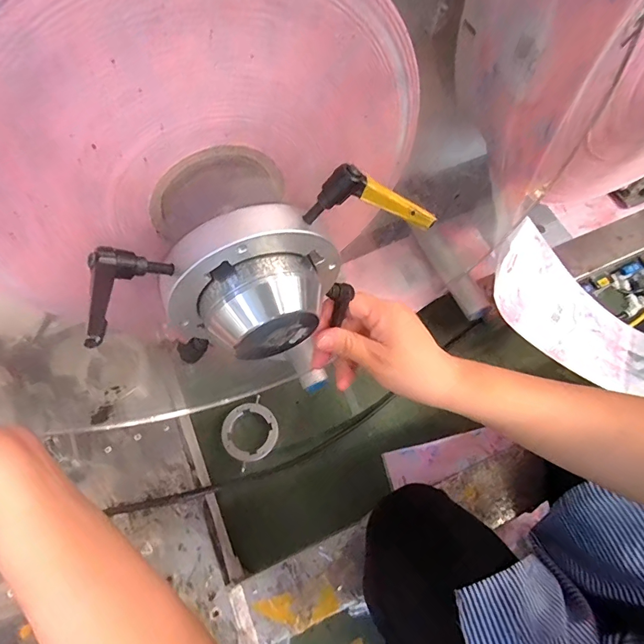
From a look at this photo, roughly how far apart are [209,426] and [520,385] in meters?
0.62

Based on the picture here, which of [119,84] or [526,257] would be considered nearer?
[119,84]

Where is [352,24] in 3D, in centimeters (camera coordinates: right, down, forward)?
(1.5, -15.2, 21.5)

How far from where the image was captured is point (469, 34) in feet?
1.26

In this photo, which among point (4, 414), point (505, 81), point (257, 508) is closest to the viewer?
point (505, 81)

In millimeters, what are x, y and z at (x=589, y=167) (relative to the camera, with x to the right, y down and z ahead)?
(307, -177, 481)

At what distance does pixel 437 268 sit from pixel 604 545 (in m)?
0.41

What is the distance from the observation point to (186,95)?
21.0 centimetres

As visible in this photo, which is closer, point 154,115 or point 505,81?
point 154,115

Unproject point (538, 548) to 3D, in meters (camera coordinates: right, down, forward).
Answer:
(0.285, 0.298, 0.553)

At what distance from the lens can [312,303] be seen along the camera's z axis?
242 mm

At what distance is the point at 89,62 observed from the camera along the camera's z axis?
18.1 cm

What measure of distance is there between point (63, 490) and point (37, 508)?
0.055 feet

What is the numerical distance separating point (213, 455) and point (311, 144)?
65.9cm

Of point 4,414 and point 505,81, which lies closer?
point 505,81

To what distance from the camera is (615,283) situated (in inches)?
28.34

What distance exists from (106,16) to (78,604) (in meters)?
0.29

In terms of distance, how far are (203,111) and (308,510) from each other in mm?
718

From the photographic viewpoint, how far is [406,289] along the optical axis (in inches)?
26.91

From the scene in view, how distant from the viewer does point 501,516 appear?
0.57 meters

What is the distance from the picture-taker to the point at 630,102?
40.1cm

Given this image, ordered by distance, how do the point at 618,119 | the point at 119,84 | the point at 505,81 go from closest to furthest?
1. the point at 119,84
2. the point at 505,81
3. the point at 618,119

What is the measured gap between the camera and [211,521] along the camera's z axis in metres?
0.58
